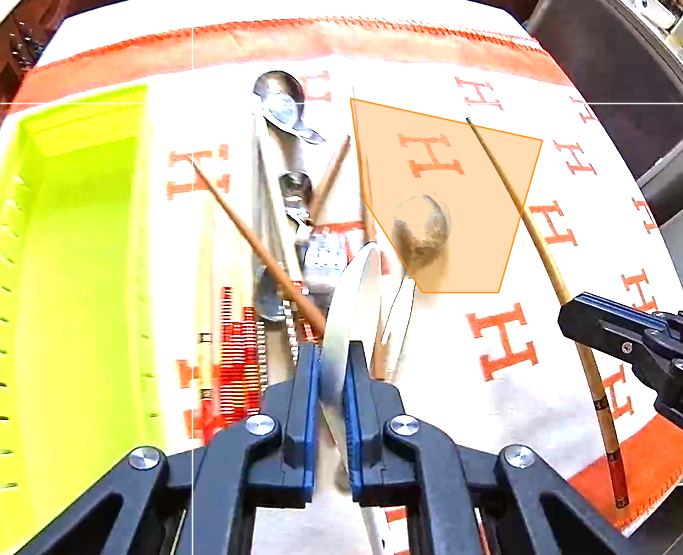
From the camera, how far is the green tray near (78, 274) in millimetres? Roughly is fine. Estimated at 193 millimeters.
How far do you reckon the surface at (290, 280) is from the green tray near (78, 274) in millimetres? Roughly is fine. I'd say 140 millimeters.
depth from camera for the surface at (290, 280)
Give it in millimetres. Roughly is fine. I'd estimate 196 millimeters.
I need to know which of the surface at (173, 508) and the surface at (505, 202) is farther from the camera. Looks like the surface at (505, 202).
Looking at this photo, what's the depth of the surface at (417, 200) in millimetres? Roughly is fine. The depth is 250 millimeters.
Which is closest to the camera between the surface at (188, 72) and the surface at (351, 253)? The surface at (351, 253) is closest.
